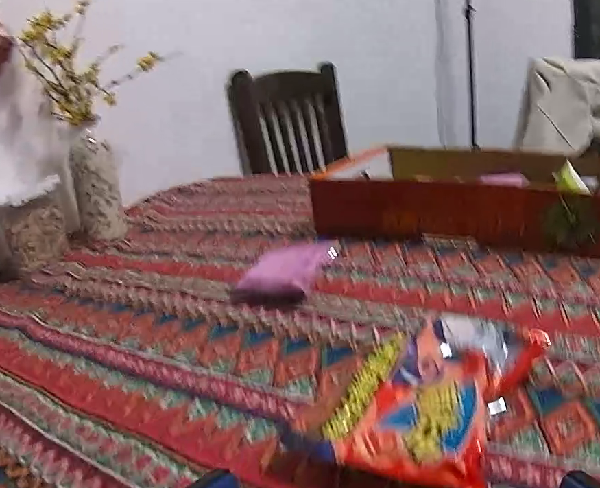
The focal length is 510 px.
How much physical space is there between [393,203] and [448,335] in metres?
0.271

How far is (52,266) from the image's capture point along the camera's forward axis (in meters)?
0.686

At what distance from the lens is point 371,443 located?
219mm

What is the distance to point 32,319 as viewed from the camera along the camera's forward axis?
0.513 metres

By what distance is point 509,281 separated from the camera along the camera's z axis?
414mm

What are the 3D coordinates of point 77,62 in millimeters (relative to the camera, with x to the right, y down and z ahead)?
(-409, -342, 822)

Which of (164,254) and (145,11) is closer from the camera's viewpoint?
(164,254)

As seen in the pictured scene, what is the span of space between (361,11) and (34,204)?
3.952 ft

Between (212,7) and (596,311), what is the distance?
1028 millimetres

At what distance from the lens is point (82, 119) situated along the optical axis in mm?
720

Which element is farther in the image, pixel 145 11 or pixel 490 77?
pixel 490 77

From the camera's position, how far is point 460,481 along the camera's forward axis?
0.636ft

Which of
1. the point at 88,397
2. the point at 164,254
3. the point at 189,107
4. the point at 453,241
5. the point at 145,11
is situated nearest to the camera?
the point at 88,397

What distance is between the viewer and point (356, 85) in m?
1.535

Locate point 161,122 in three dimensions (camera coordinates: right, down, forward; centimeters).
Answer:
(-28.6, -25.4, 100.0)

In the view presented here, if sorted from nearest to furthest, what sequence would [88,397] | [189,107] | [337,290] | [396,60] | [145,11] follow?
[88,397]
[337,290]
[145,11]
[189,107]
[396,60]

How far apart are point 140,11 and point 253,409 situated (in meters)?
0.894

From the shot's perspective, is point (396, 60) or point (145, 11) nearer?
point (145, 11)

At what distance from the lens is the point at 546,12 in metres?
1.687

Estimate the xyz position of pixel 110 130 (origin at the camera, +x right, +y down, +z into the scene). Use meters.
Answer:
(-0.360, -0.225, 0.905)

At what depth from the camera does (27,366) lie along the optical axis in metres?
0.409

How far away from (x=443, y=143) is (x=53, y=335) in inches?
69.69

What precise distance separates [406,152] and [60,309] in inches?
20.23
